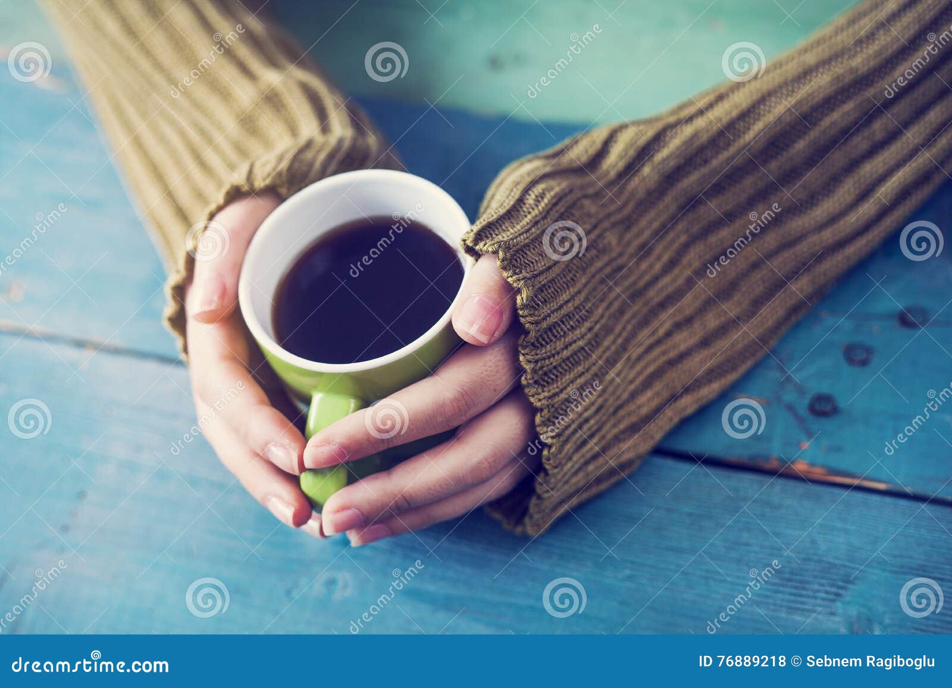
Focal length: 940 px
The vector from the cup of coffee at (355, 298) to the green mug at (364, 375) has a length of 0.043 m.
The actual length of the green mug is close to 0.119 m.
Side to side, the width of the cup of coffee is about 0.076 m.
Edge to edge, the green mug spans 0.074 m.
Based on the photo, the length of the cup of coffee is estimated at 0.121 m.
